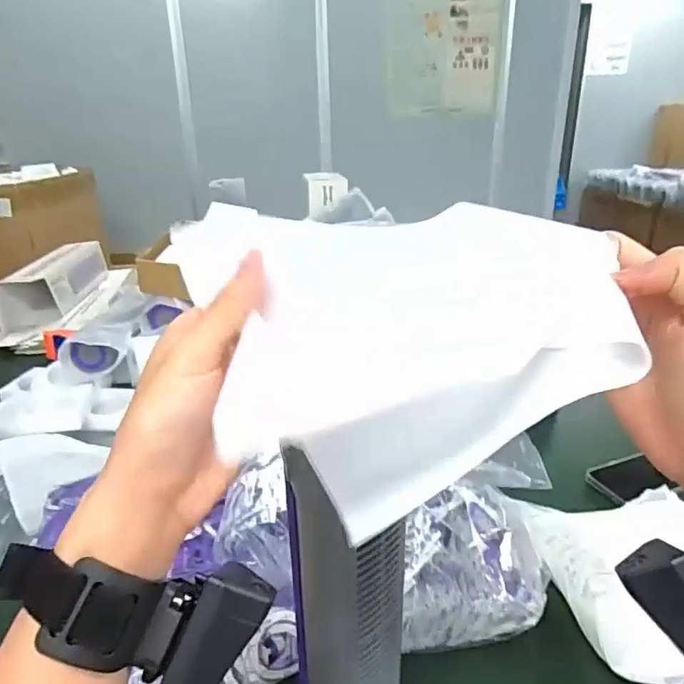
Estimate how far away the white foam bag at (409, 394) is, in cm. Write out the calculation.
Endpoints: (228, 367), (651, 367)
Physical size ≈ 20.1 cm
Size in pixels = 651 - 228 = 423 px
Focal length ≈ 540 px
Depth = focal length × physical size / size in pixels = 540 × 20.1 / 423 = 25.7 cm
